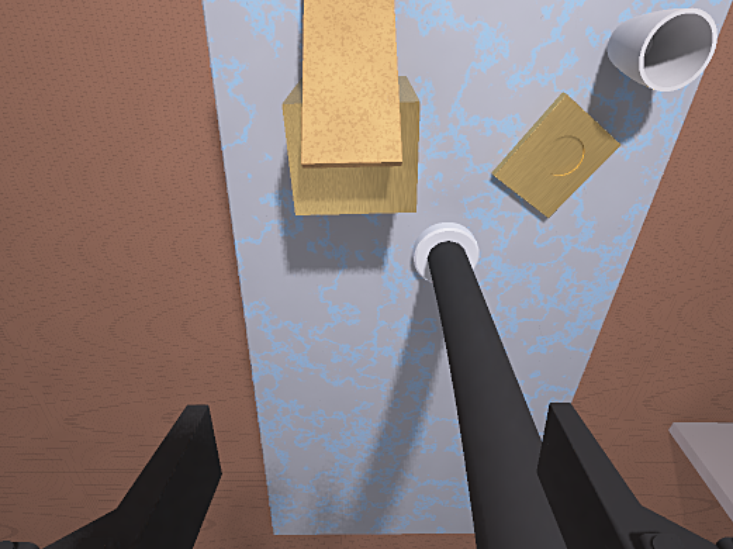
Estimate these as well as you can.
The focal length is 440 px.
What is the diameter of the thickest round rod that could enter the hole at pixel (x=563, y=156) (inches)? 2.0 in.
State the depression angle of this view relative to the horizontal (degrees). 58 deg.
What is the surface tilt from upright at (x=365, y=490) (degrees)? 90 deg.
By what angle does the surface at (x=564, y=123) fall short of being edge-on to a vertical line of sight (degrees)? 90 deg.
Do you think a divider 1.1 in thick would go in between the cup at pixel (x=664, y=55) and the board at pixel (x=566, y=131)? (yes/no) Yes.
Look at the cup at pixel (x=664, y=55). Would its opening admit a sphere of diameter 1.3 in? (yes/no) Yes.
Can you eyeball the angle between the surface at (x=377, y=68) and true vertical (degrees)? 44 deg.
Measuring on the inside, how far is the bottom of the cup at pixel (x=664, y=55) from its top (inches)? 3.2 in.
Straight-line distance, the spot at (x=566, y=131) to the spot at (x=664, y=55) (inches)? 4.6 in.
